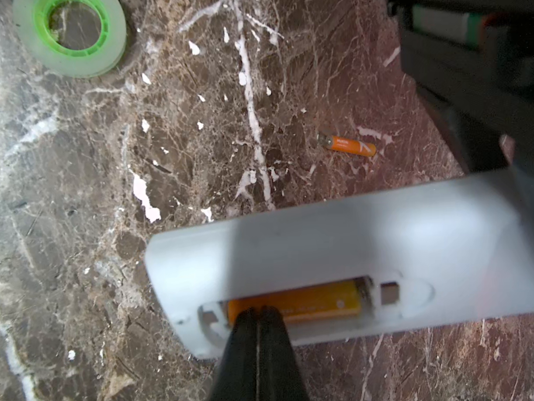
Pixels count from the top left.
If the robot grabbed at the view's centre and missed the remote @ <363, 250>, on which side of the remote @ <363, 250> did that attempt land, right or left? Left.
Would a small pan to the right move the remote @ <363, 250> closer to the edge of the picture? No.
